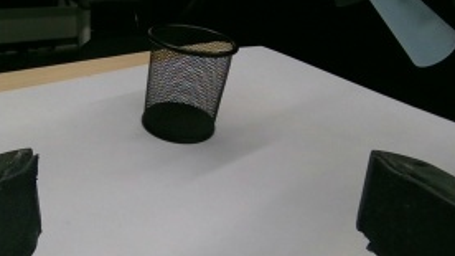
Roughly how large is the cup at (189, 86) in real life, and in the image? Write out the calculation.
Physical size ≈ 12.8 cm
Edge pixels: (185, 143), (194, 26)
Size in pixels = √((194 − 185)² + (143 − 26)²) = 117 px
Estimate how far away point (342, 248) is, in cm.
28.5
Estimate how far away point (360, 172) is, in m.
0.381
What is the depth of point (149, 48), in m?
1.236
